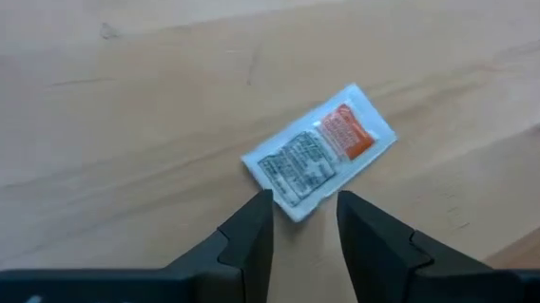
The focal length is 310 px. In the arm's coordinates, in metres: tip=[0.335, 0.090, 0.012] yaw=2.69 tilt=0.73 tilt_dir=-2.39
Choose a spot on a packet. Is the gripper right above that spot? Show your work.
Packet: at (319, 150)
Spot straight below the gripper: (303, 209)
Offset right in the image ≈ 0.007 m
Offset up in the image ≈ 0.024 m
Image right, in the arm's axes = (cos(yaw), sin(yaw)) = (cos(2.69), sin(2.69)) = (-0.900, 0.436)
Image up, in the arm's axes = (-sin(yaw), cos(yaw)) = (-0.436, -0.900)
Move = offset right * image right + offset up * image up = 0.007 * (-0.900, 0.436) + 0.024 * (-0.436, -0.900) = (-0.017, -0.019) m
New position = tip + move = (0.335, 0.090) + (-0.017, -0.019) = (0.318, 0.071) m
Distance to move = sqrt((-0.017)^2 + (-0.019)^2) = 0.025 m
Lined up (within 0.02 m)? 0.025 >= 0.02, so no
